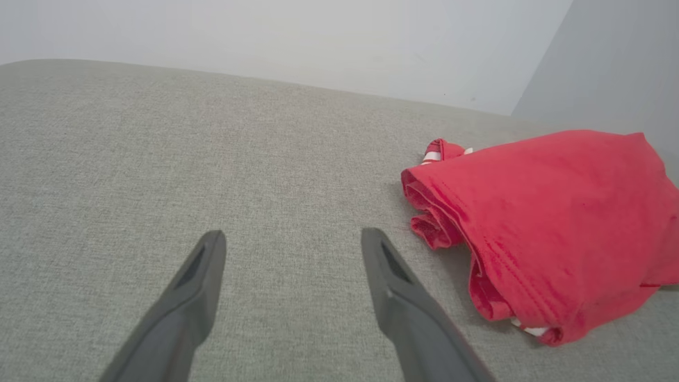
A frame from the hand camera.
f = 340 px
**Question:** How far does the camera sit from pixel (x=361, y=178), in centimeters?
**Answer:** It's 29.6 cm away.

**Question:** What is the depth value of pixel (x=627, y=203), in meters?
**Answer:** It's 0.243 m away.

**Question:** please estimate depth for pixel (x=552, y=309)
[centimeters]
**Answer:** The camera is 20.1 cm from pixel (x=552, y=309).

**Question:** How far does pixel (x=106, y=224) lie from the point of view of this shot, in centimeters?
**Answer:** Looks like 20.9 cm.

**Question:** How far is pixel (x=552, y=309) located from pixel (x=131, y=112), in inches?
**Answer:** Around 14.8 in, point to point.

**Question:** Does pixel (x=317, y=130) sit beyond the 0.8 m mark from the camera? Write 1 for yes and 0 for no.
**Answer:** 0

